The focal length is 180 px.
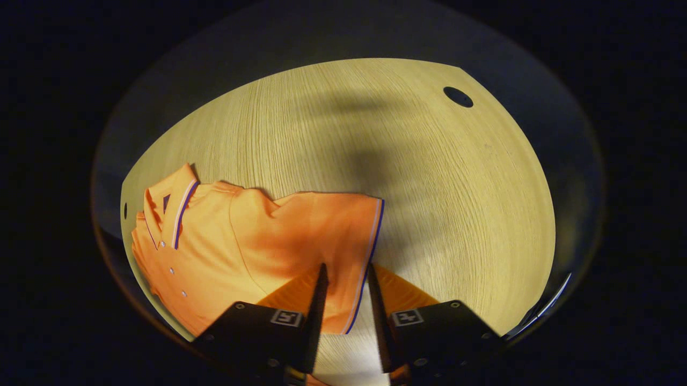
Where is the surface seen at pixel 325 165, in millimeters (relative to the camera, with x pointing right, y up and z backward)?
(-18, 35, -162)

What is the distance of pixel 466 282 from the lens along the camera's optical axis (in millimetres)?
132

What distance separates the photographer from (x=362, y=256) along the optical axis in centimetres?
14.1

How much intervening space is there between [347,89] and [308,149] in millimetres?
114

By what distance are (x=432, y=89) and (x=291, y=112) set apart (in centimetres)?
21.1

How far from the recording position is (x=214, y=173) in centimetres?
16.3

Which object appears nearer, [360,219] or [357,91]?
[360,219]

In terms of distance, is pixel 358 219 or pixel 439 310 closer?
pixel 439 310

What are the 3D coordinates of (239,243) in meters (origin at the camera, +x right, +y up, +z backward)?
(-0.103, -0.051, -0.141)

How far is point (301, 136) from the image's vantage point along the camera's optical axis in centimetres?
17.0

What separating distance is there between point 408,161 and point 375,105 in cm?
9.0

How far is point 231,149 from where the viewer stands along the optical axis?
0.557 feet

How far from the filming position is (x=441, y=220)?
14.7 centimetres

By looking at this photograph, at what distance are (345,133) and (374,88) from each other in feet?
0.320

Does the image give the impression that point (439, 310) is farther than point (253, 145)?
No

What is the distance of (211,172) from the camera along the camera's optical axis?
164mm

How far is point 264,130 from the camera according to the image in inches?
6.84
